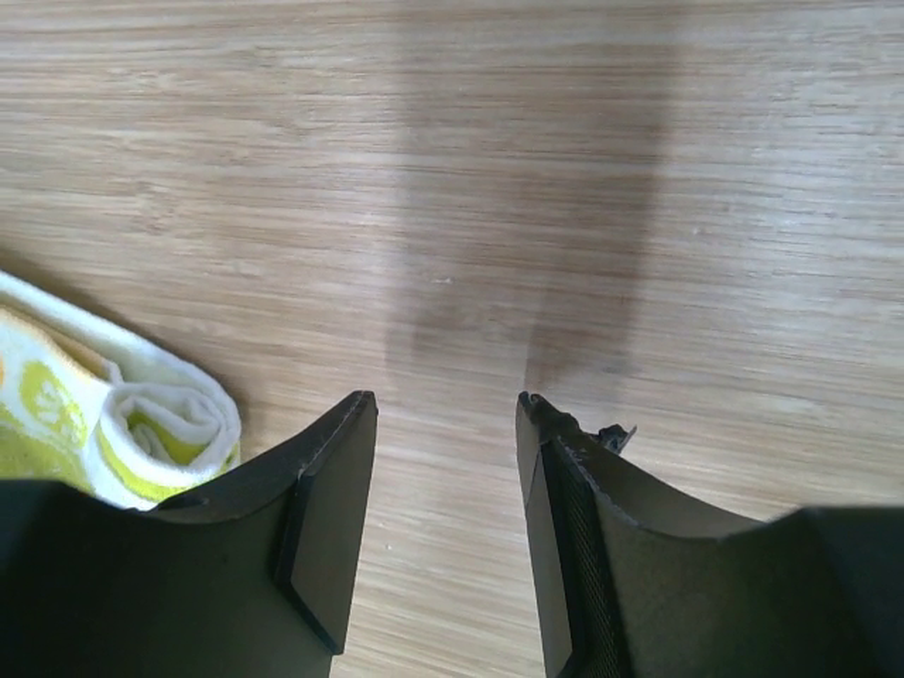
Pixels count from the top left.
the towel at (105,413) left/right of gripper	left
TCP approach offset of the towel	13 mm
